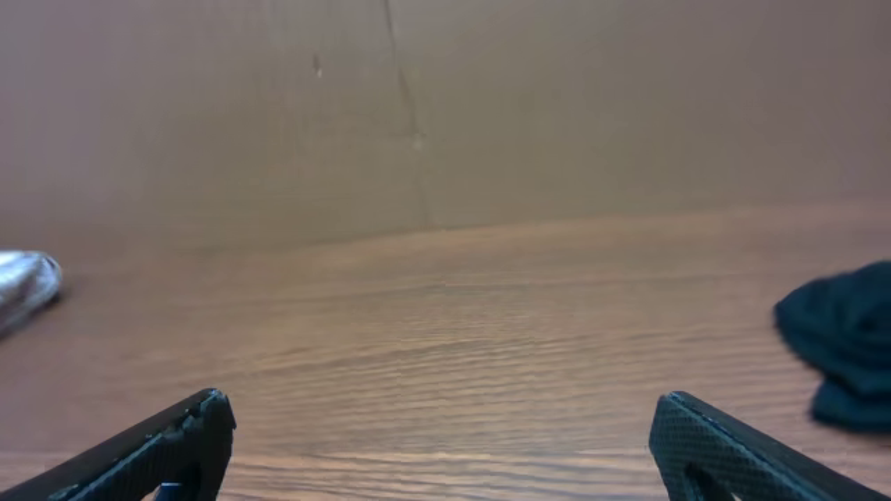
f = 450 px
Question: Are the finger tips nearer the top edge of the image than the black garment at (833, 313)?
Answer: no

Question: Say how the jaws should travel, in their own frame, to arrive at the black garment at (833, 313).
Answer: right: 30.7 centimeters, down: 12.2 centimeters, forward: 22.9 centimeters

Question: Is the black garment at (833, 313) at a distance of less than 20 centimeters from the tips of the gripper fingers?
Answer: no

